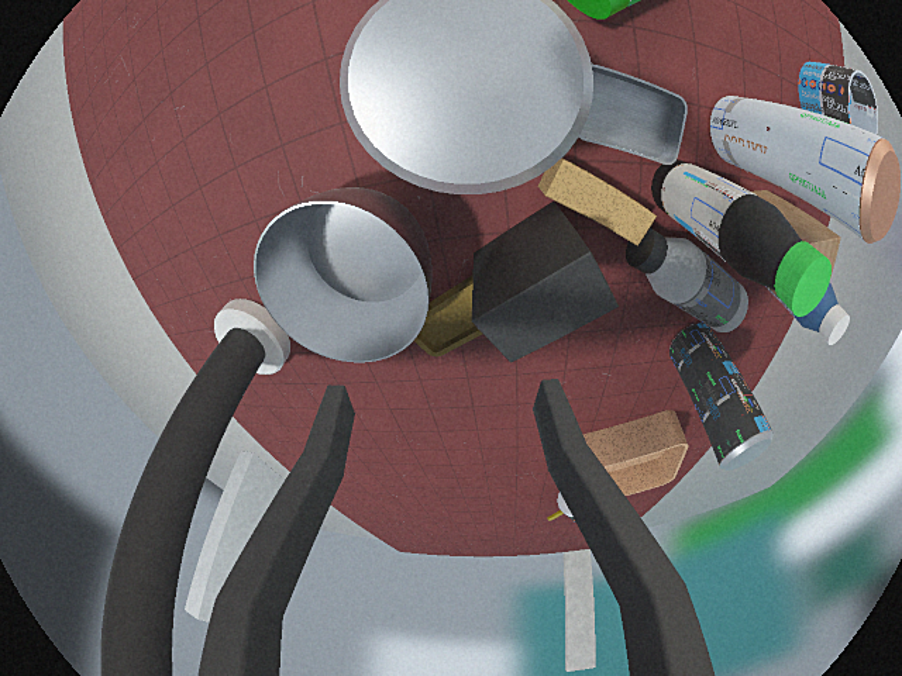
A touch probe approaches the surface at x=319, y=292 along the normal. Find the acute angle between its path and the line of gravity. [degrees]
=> 73
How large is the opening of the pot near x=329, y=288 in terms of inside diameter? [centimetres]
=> 11.1
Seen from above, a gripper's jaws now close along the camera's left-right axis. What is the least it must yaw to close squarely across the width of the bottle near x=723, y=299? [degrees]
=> 76
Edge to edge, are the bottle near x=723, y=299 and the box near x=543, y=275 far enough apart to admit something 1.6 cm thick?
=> yes
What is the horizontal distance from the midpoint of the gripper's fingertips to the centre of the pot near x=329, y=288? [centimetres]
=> 7.2
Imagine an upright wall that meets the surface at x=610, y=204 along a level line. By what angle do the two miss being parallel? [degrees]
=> 90
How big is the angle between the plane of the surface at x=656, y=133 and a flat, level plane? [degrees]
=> 0
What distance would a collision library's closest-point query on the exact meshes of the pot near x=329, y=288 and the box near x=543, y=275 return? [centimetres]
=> 2.4
